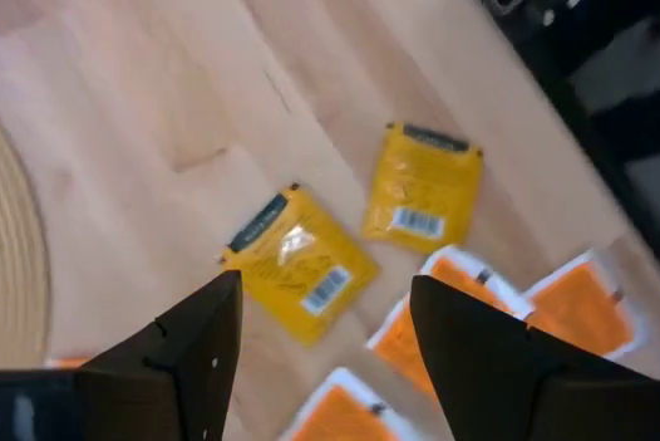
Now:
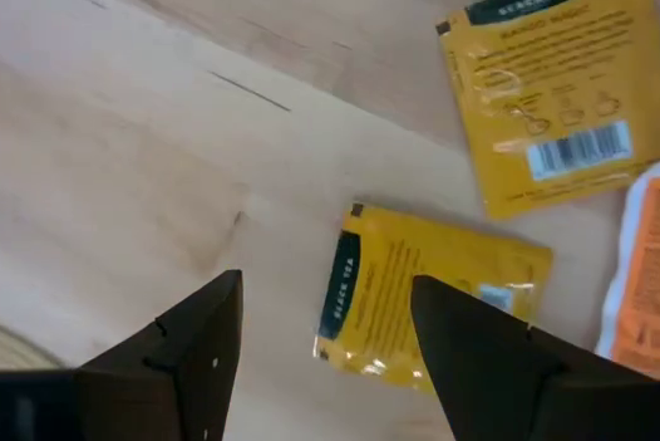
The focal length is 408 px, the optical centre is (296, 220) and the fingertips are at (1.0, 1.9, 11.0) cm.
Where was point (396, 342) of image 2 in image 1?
[273, 272]
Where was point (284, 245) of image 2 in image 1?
[239, 182]
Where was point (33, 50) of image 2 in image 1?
out of view
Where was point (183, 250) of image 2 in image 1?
[172, 141]
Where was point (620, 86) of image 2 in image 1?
[451, 202]
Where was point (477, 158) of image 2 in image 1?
[372, 197]
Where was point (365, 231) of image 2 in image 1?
[292, 201]
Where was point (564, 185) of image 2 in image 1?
[403, 235]
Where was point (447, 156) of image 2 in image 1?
[357, 188]
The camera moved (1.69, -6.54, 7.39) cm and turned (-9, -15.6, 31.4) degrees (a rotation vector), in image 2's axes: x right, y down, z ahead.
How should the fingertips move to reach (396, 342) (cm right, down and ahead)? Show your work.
In image 1: (273, 272)
Lens distortion: small
Corrected for the turn = (273, 272) rotated by (9, 15.6, -31.4) degrees = (394, 185)
Shift in y = 185 - 342 = -157 px
Pixels from centre = 185 - 220 = -35 px
Depth = (focal length * move down - pixels from centre * move ahead) / shift = (408 * (-6.54) - (-35) * 7.39) / (-157) = (-2668.32 - (-258.65)) / (-157) = -2409.67 / (-157) = 15.3 cm
Right of the camera = (x - centre x) * depth / focal length = (396 - 296) * 15.3 / 408 = 3.8 cm
Down from the camera = (y - centre y) * depth / focal length = (342 - 220) * 15.3 / 408 = 4.6 cm
Offset = (right, down, depth) - fingertips = (3.8, 4.6, 15.3) - (1.0, 1.9, 11.0) = (2.8, 2.7, 4.3) cm
Is that point where the fingertips would close? no
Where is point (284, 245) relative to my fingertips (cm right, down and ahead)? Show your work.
In image 1: (239, 182)
Lens distortion: small
Corrected for the turn = (239, 182) rotated by (9, 15.6, -31.4) degrees = (316, 125)
Shift in y = 125 - 245 = -120 px
Pixels from centre = 125 - 220 = -95 px
Depth = (focal length * move down - pixels from centre * move ahead) / shift = (408 * (-6.54) - (-95) * 7.39) / (-120) = (-2668.32 - (-702.05)) / (-120) = -1966.27 / (-120) = 16.4 cm
Right of the camera = (x - centre x) * depth / focal length = (284 - 296) * 16.4 / 408 = -0.5 cm
Down from the camera = (y - centre y) * depth / focal length = (245 - 220) * 16.4 / 408 = 1.0 cm
Offset = (right, down, depth) - fingertips = (-0.5, 1.0, 16.4) - (1.0, 1.9, 11.0) = (-1.5, -0.9, 5.4) cm
Is that point where the fingertips would close? no
